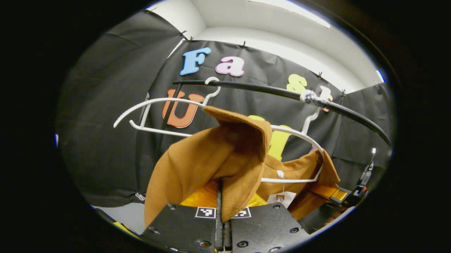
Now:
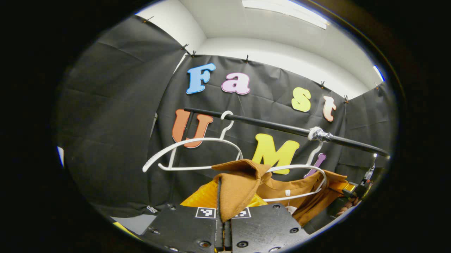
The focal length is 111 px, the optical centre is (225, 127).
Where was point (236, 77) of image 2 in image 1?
[231, 60]
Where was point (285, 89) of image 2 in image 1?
[280, 74]
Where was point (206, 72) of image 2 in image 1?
[201, 55]
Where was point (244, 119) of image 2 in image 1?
[231, 84]
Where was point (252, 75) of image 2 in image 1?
[248, 59]
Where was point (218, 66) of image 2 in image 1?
[214, 50]
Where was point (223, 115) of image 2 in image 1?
[208, 81]
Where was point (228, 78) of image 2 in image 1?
[223, 61]
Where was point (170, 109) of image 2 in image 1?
[163, 89]
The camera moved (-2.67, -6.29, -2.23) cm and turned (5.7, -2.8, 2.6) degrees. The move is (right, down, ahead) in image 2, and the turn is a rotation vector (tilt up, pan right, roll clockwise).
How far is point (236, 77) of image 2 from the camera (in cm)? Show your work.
Same point in image 1: (231, 60)
Lens distortion: too large to triangulate
Depth ≈ 71.2 cm
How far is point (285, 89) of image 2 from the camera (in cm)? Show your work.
Same point in image 1: (280, 74)
Lens distortion: too large to triangulate
Depth ≈ 64.1 cm
